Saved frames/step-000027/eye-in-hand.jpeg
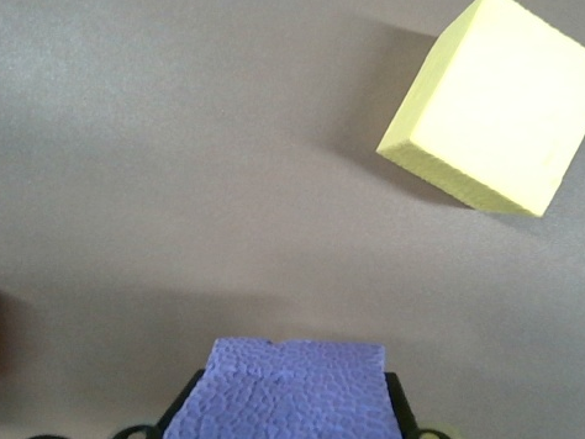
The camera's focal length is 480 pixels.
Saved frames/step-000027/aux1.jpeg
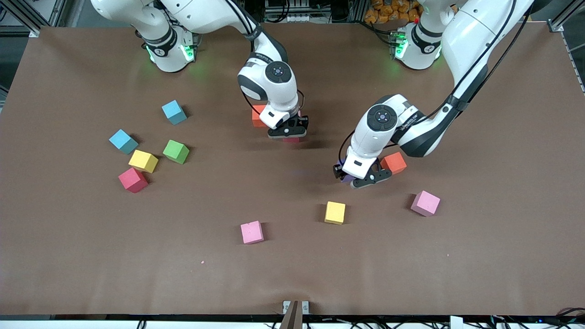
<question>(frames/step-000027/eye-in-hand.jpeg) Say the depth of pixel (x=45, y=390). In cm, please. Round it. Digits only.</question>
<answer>23</answer>
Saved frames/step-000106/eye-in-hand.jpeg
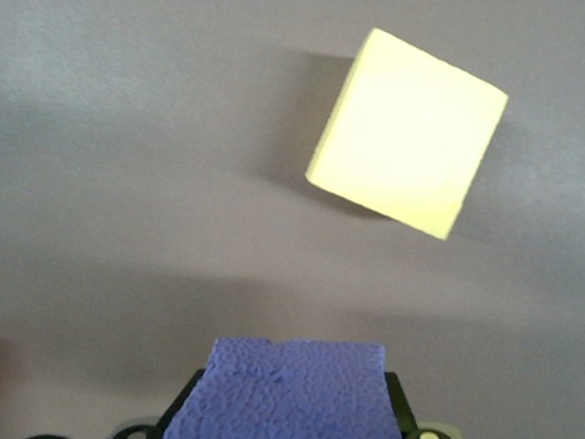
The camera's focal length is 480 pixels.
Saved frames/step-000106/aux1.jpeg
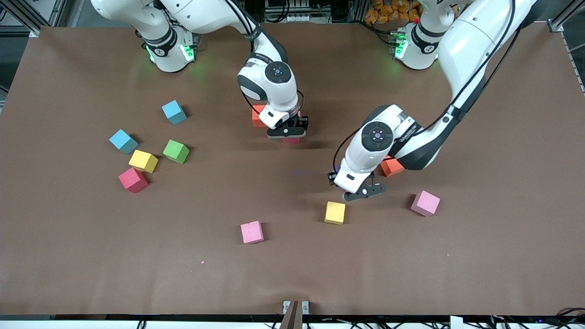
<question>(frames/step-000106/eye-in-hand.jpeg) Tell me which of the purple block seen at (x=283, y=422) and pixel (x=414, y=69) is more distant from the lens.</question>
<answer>pixel (x=414, y=69)</answer>
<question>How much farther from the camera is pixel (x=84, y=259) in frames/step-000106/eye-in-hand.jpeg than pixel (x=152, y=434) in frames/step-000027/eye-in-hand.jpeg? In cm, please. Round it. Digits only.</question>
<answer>13</answer>
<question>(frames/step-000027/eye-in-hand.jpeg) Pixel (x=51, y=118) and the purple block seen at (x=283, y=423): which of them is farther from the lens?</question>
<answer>pixel (x=51, y=118)</answer>
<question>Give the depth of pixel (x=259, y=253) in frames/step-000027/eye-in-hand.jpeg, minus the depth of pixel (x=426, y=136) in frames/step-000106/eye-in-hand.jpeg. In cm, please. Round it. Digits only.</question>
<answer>5</answer>
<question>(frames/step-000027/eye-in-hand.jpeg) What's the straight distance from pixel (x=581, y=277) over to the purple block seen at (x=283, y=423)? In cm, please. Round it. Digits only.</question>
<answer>19</answer>
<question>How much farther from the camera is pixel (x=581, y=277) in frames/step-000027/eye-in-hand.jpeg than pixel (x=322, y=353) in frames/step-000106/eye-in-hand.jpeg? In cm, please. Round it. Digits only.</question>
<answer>8</answer>
